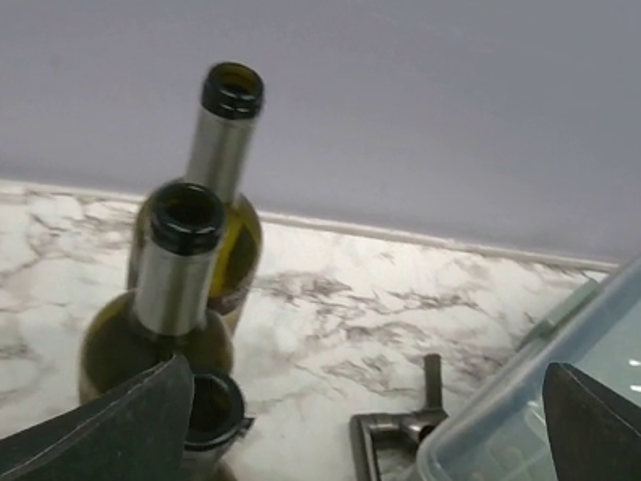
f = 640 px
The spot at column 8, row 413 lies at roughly 0.464m from the camera.
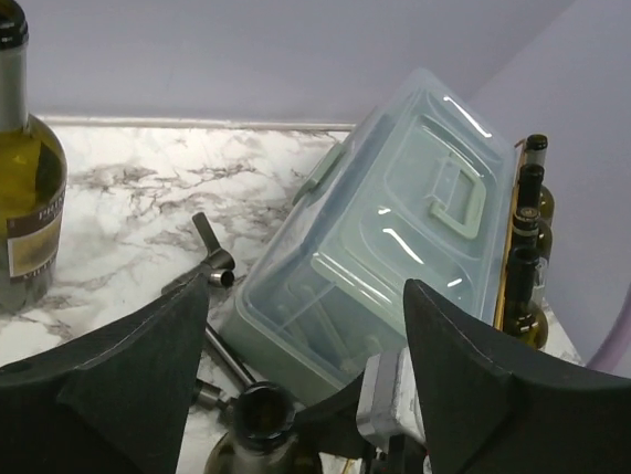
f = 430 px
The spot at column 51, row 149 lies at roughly 0.276m from the camera.
